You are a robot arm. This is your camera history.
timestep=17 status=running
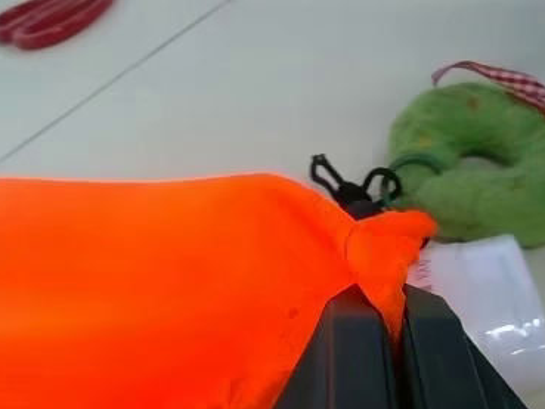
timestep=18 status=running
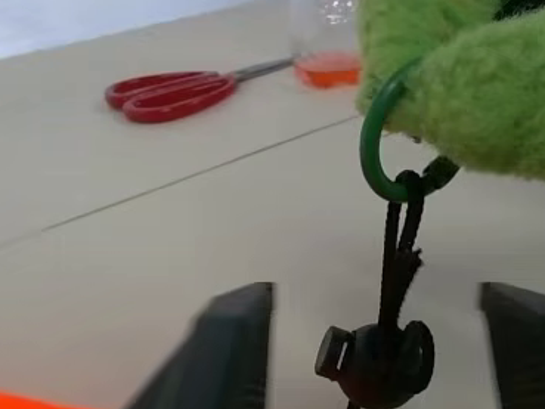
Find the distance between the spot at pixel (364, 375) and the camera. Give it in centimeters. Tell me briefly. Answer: Roughly 10.5 centimetres from the viewpoint.
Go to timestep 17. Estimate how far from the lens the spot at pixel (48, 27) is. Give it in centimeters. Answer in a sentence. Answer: It's roughly 43.9 centimetres from the lens.
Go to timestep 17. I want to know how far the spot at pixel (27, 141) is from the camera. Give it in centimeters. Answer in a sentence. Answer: The spot at pixel (27, 141) sits about 32.3 centimetres away.
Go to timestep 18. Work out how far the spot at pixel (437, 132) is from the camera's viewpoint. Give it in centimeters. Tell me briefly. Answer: Roughly 8.3 centimetres.
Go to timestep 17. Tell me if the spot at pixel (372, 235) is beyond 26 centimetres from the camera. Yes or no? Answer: no
